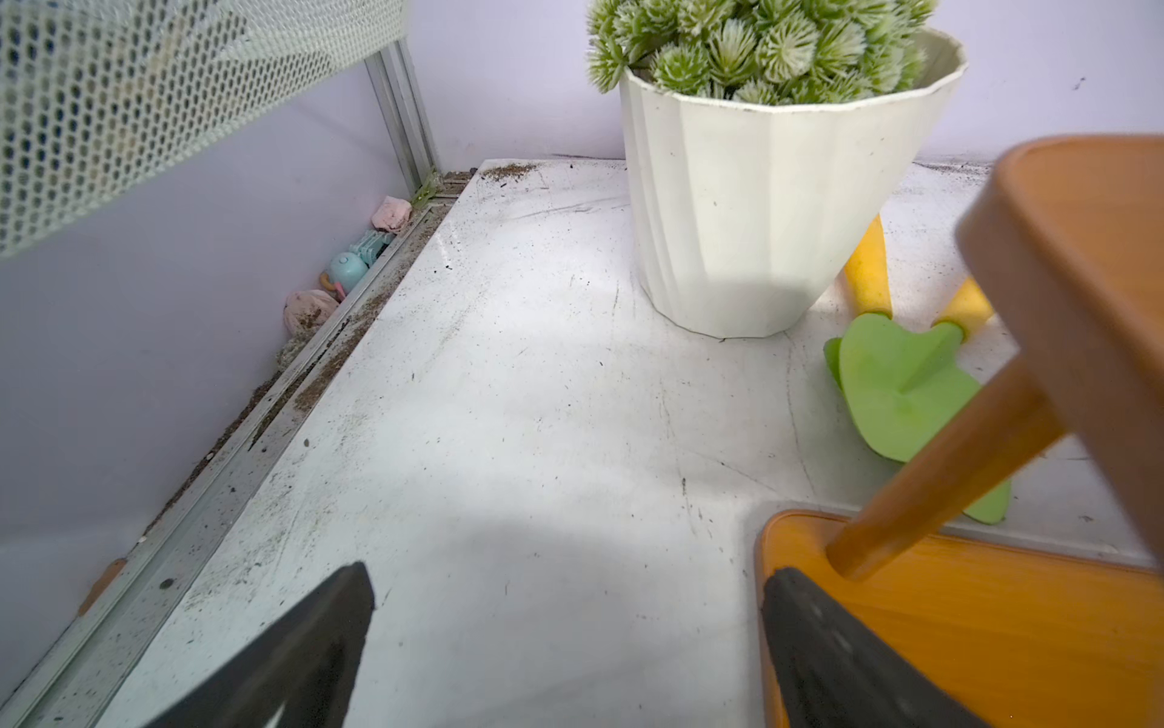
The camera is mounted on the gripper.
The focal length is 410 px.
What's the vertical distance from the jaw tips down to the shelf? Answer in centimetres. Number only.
7.2
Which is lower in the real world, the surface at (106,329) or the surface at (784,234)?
surface at (106,329)
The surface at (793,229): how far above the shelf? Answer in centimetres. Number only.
7.7
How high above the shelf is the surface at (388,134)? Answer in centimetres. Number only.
3.0
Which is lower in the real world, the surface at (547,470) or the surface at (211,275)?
surface at (547,470)
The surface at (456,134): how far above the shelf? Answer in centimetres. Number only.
1.7
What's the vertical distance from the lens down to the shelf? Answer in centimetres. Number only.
17.6
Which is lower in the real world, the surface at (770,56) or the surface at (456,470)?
surface at (456,470)
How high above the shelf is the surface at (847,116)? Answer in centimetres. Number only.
12.0
